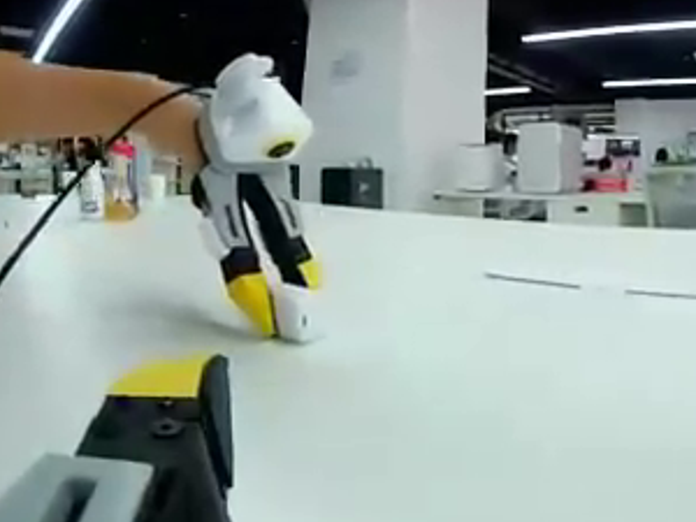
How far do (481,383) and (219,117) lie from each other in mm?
266

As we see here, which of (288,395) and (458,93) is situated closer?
(288,395)

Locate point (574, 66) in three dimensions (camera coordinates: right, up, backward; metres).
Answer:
(2.406, 2.093, -4.578)

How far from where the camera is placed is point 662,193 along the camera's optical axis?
187.0 centimetres

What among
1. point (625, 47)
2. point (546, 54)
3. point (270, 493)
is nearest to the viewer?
point (270, 493)

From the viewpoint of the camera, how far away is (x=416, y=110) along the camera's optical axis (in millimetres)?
3237

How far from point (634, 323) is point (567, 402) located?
0.547ft

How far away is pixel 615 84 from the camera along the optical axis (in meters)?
4.62

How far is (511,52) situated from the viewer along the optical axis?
475.5cm

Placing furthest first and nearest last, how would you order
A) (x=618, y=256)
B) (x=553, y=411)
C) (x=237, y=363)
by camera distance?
(x=618, y=256), (x=237, y=363), (x=553, y=411)

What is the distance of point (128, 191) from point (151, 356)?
0.80 m

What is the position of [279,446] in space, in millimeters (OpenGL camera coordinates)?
(-38, -92, -232)

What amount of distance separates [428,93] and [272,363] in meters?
3.27

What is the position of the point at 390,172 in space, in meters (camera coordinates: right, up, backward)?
(0.289, 0.595, -3.278)

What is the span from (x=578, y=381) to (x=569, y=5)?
4.99 metres

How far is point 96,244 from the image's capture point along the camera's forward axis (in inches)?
29.37

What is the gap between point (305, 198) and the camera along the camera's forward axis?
3883mm

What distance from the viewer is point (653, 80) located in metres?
4.40

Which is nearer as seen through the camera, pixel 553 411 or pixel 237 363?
pixel 553 411

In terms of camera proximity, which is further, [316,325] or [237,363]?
[316,325]

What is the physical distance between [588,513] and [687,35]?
544.6 centimetres

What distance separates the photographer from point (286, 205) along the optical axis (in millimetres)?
418

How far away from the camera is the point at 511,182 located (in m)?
3.09
